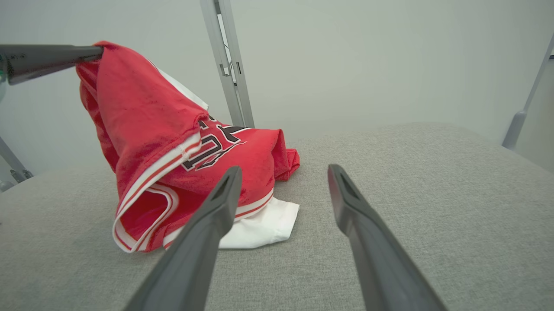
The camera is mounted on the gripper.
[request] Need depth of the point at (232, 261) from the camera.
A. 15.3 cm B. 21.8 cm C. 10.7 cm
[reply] B
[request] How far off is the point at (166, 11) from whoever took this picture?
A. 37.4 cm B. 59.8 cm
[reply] B
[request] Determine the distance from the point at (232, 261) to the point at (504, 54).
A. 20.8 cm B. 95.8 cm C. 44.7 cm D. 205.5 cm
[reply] B
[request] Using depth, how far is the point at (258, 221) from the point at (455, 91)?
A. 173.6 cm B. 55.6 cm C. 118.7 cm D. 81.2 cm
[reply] D
